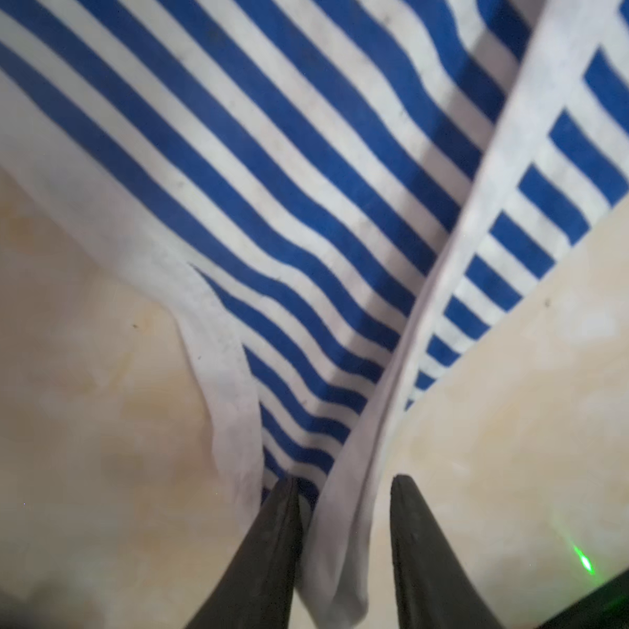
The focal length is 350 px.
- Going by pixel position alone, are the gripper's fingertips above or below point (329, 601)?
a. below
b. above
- b
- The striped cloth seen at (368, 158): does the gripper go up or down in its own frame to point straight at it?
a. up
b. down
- a
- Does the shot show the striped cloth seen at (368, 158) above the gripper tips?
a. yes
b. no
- a
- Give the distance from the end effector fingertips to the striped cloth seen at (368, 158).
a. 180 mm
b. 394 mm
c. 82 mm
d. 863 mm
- c
